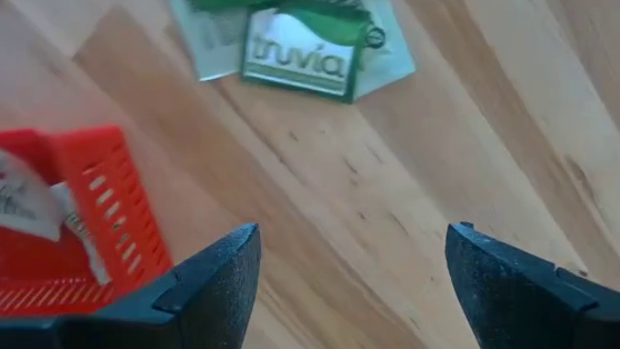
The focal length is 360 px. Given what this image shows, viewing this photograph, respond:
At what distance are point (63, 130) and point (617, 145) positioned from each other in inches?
10.73

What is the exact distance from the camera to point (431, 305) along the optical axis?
8.23 inches

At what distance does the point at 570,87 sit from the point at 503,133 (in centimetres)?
3.3

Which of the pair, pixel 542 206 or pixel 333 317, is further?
pixel 333 317

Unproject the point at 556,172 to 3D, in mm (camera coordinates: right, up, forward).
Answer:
(121, 1, 171)

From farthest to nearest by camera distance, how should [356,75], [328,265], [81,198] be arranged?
1. [328,265]
2. [356,75]
3. [81,198]

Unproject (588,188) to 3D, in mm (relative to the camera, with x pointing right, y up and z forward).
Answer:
(139, -7, 172)

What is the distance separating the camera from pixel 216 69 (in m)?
0.17

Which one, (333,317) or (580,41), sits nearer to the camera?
(580,41)

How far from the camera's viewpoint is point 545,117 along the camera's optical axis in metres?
0.16

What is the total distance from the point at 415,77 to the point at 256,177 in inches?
3.62

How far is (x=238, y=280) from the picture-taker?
0.282ft

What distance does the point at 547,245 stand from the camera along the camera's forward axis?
0.611ft

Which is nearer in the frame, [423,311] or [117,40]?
[117,40]

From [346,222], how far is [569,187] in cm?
11.3

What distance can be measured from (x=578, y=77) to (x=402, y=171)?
0.285 ft

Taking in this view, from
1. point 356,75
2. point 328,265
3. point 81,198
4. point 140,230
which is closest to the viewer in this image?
point 81,198

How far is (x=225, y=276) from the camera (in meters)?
0.08

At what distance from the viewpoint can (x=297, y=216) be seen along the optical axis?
194 mm

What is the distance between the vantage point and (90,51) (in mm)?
171

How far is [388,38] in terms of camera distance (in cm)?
15.4

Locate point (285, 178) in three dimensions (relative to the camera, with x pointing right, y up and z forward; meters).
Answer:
(-0.013, -0.002, 0.186)

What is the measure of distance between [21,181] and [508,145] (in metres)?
0.25
